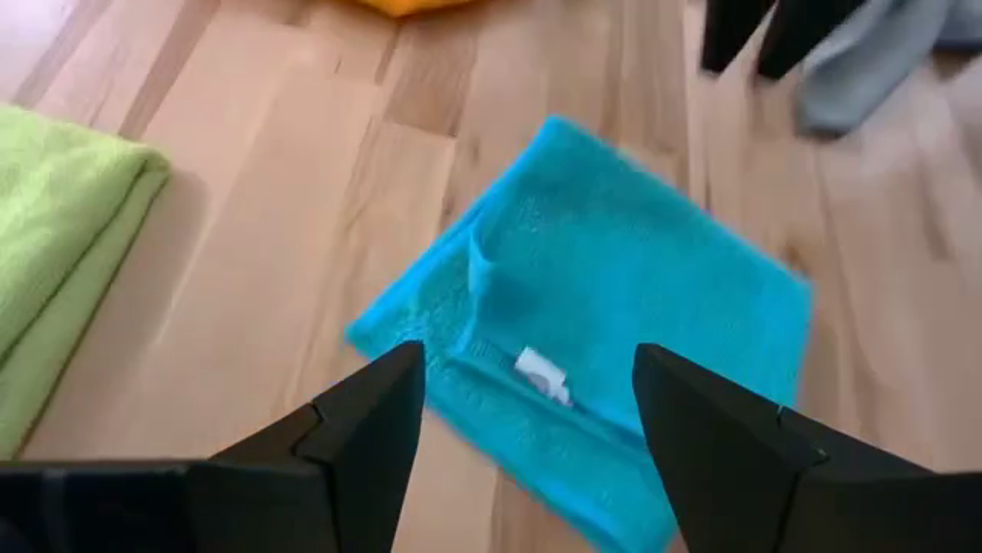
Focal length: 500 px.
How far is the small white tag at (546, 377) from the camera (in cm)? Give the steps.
Physical size ≈ 2.6 cm
Edges: (519, 357), (568, 393)
Apparent size = sqrt((568 - 519)^2 + (393 - 357)^2) = 61 px
Distance = focal length * physical size / apparent size = 500 * 2.6 / 61 = 21.3 cm
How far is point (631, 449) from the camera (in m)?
0.207
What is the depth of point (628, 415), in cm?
21.2
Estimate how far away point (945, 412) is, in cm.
25.2
